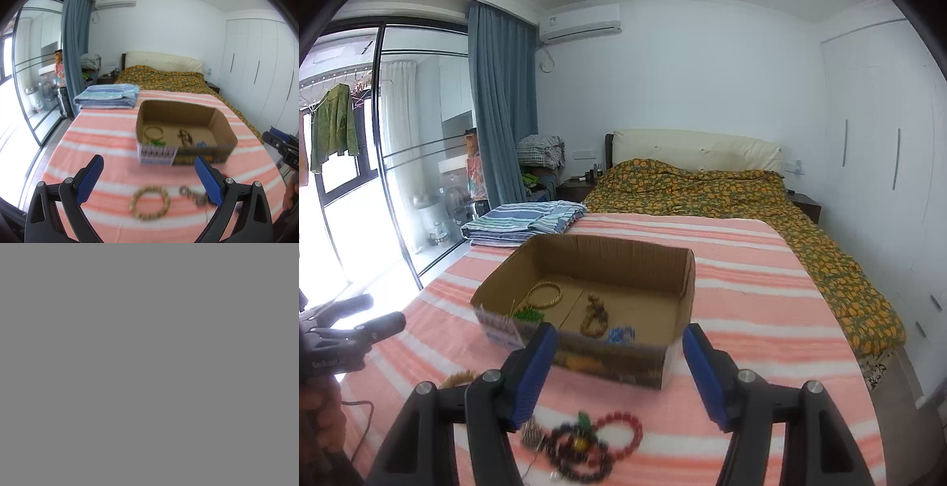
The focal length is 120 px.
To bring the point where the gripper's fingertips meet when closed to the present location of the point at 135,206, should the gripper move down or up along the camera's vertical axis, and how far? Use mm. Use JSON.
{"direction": "down", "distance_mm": 137}

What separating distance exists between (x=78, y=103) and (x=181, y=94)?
2.077ft

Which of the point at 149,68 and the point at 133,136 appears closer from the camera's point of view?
the point at 133,136

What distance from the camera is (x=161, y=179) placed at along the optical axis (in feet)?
0.85

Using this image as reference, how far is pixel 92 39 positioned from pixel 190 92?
2.31 meters

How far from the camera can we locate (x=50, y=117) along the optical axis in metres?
1.47

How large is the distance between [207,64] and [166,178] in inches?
113.27

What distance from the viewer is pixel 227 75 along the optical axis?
2090mm

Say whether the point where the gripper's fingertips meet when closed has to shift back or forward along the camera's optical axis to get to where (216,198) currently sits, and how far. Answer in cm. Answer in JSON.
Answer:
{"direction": "back", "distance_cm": 7.3}

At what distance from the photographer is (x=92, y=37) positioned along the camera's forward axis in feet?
5.76

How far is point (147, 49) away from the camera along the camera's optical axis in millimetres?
2037

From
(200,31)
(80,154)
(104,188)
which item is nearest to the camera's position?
(104,188)

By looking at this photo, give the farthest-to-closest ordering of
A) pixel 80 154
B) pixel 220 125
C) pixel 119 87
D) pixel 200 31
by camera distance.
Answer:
pixel 200 31
pixel 119 87
pixel 220 125
pixel 80 154

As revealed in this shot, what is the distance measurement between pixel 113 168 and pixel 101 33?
2.65 m

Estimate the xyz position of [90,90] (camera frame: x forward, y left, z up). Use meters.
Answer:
(0.572, 0.327, 0.187)

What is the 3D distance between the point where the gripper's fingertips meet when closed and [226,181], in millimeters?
90

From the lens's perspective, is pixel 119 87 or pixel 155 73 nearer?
pixel 119 87

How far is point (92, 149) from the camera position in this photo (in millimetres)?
317

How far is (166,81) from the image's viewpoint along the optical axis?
1.97 meters

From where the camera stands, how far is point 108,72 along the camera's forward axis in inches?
89.97

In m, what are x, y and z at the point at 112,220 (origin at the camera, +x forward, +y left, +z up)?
(0.166, 0.072, -0.197)

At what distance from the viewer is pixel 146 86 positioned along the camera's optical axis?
1727 mm

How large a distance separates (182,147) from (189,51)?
8.535 ft

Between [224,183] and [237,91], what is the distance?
2.67 meters

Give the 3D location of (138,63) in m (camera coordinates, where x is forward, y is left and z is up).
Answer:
(2.060, 0.183, 1.177)

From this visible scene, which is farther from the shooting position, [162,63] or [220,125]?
[162,63]

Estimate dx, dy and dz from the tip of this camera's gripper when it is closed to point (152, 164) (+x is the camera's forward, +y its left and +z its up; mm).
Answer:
(161, -12, -73)
